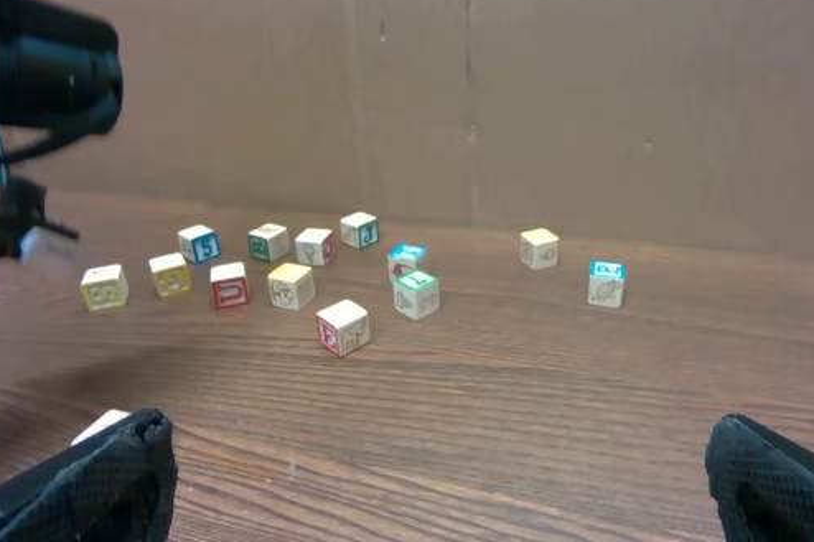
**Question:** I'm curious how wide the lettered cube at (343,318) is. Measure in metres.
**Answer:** Maybe 0.042 m.

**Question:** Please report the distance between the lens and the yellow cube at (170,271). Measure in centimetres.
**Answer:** 50.8 cm.

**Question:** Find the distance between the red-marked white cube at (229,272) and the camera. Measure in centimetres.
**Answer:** Maybe 49.0 cm.

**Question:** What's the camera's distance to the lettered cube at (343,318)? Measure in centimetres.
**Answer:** I'd say 42.1 cm.

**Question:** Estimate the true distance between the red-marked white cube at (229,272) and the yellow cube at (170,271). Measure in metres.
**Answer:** It's about 0.067 m.

